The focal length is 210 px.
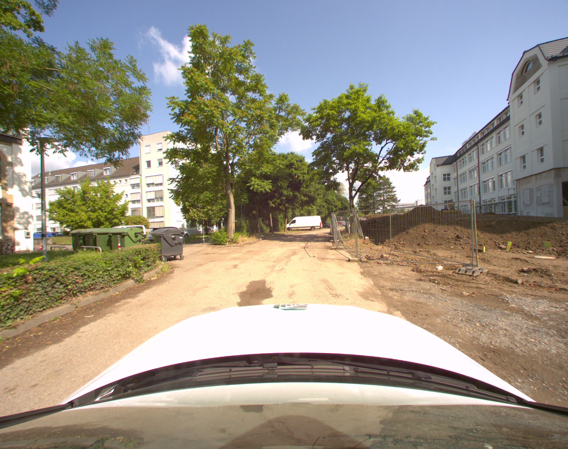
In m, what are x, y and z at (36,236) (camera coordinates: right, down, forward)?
(-18.03, 0.94, 15.21)

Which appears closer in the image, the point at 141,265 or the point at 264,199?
the point at 141,265

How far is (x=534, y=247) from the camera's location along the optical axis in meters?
8.47

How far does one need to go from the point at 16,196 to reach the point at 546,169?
47335 millimetres

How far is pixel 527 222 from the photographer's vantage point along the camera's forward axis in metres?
9.85

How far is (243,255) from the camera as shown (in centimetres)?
1018

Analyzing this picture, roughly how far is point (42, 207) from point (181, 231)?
14430 mm

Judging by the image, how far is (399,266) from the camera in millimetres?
6888

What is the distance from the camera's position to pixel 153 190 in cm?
4293

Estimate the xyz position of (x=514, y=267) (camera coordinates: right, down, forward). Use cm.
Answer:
(616, 119, 577)

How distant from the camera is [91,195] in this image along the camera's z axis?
96.3ft

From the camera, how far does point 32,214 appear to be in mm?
15140

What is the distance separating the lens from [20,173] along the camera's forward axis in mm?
14758

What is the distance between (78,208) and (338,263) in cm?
3671

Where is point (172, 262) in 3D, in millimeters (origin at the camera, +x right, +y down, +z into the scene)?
(-4664, 1561, 8572)

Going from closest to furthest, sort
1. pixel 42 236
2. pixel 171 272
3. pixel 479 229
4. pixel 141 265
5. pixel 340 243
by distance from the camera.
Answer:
pixel 141 265 → pixel 171 272 → pixel 479 229 → pixel 340 243 → pixel 42 236

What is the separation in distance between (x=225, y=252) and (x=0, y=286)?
9.04 metres

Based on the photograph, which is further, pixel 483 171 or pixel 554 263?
pixel 483 171

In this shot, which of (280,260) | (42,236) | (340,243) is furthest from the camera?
(42,236)

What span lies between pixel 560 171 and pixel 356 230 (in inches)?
956

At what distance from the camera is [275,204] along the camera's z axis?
2546 centimetres

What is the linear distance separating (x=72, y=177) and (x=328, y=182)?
6460cm

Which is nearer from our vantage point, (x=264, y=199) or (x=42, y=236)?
(x=42, y=236)
